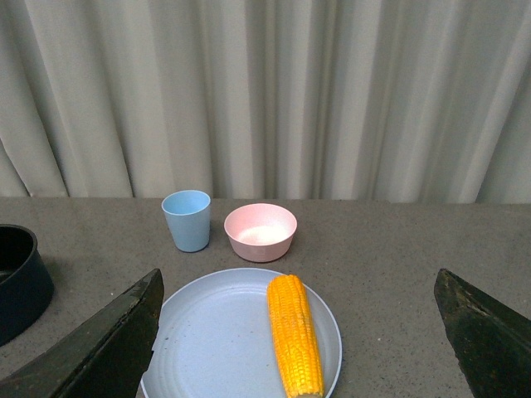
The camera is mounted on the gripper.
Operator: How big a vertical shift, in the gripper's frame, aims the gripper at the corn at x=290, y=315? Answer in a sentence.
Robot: Nudge it 22.2 centimeters down.
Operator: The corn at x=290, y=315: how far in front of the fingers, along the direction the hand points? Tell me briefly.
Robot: 17.9 centimeters from the fingertips.
